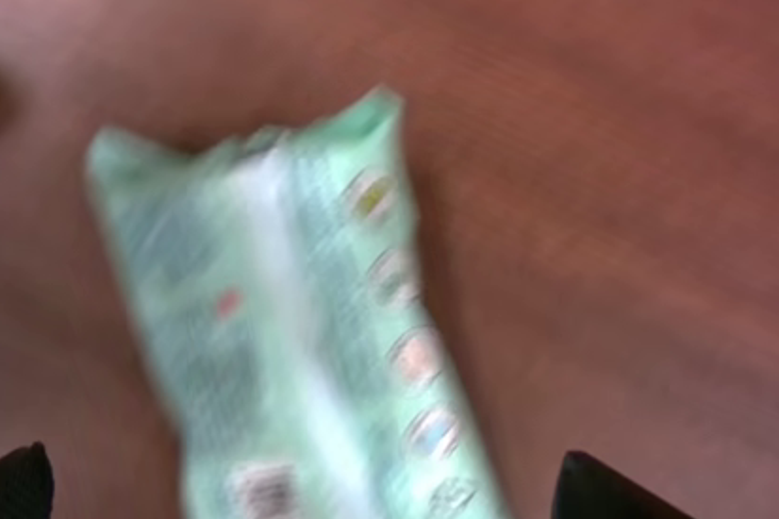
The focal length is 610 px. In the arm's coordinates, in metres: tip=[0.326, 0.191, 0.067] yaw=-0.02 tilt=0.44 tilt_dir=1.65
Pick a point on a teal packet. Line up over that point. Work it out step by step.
Teal packet: pixel (338, 482)
Going straight down, the gripper lands at: (312, 402)
Error right in the picture ≈ 0.006 m
Error up in the picture ≈ -0.019 m
Picture right, in the arm's axes = (cos(yaw), sin(yaw)) = (cos(-0.02), sin(-0.02)) = (1.000, -0.020)
Picture up, in the arm's axes = (-sin(yaw), cos(yaw)) = (0.020, 1.000)
Move = error right × picture right + error up × picture up = 0.006 × (1.000, -0.020) + (-0.019) × (0.020, 1.000) = (0.006, -0.019) m
Goal = tip + move = (0.326, 0.191) + (0.006, -0.019) = (0.332, 0.172) m
Length of the move = √(0.006² + (-0.019)²) = 0.01992 m
Lined up to begin with (within 0.02 m)? 0.01992 < 0.02, so yes
